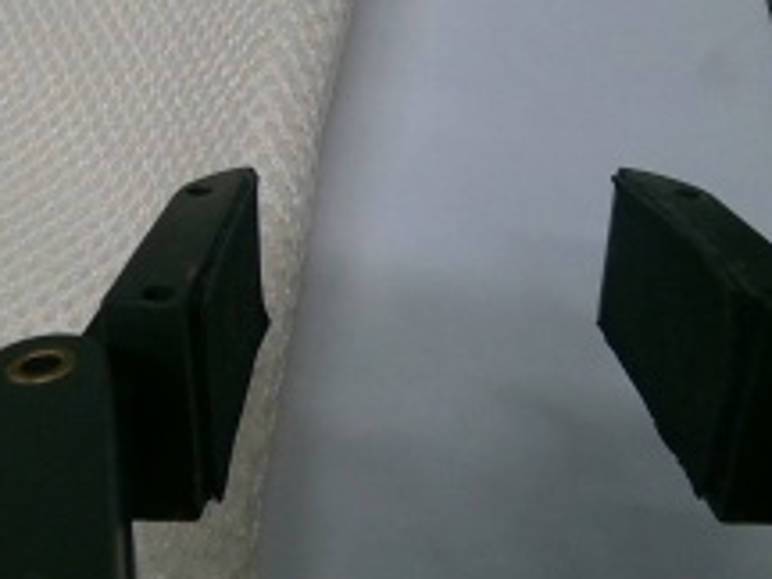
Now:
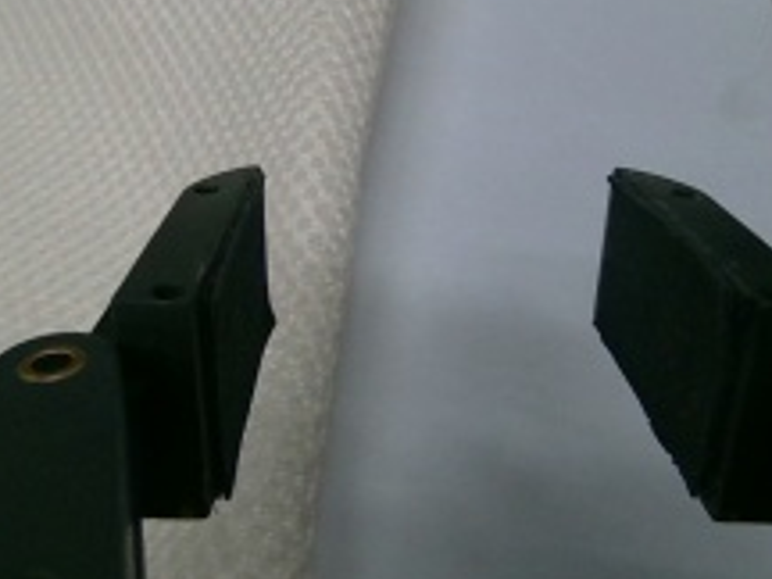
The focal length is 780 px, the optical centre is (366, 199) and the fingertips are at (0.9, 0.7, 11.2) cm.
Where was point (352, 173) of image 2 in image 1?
[309, 139]
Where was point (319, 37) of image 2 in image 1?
out of view
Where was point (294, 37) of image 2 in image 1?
out of view
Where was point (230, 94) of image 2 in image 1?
[181, 57]
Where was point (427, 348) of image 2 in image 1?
[391, 328]
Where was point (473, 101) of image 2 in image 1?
[443, 68]
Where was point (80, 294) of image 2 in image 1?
[14, 270]
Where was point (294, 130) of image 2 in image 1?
[248, 93]
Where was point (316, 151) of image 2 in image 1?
[270, 116]
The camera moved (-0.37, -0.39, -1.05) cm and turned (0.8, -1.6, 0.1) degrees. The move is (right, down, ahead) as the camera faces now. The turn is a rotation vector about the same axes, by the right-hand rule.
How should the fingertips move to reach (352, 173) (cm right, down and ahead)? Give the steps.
Match in image 1: (309, 139)
Lens distortion: small
Without the rotation = (309, 139) rotated by (-0.8, 1.6, -0.1) degrees = (331, 150)
Shift in y = 150 - 173 = -23 px
Pixels from centre = 150 - 199 = -49 px
Depth = (focal length * move down - pixels from centre * move ahead) / shift = (780 * (-0.39) - (-49) * (-1.05)) / (-23) = (-304.2 - 51.45) / (-23) = -355.65 / (-23) = 15.5 cm
Right of the camera = (x - centre x) * depth / focal length = (352 - 366) * 15.5 / 780 = -0.3 cm
Down from the camera = (y - centre y) * depth / focal length = (173 - 199) * 15.5 / 780 = -0.5 cm
Offset = (right, down, depth) - fingertips = (-0.3, -0.5, 15.5) - (0.9, 0.7, 11.2) = (-1.2, -1.2, 4.3) cm
Between the fingers? no
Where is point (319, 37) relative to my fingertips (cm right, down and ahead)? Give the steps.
Match in image 1: out of view, so can't triangulate
Depth ~ 18.0 cm
Right of the camera = (x - centre x) * depth / focal length = (319 - 366) * 18.0 / 780 = -1.1 cm
Down from the camera = (y - centre y) * depth / focal length = (37 - 199) * 18.0 / 780 = -3.7 cm
Offset = (right, down, depth) - fingertips = (-1.1, -3.7, 18.0) - (0.9, 0.7, 11.2) = (-2.0, -4.4, 6.8) cm
Between the fingers? no
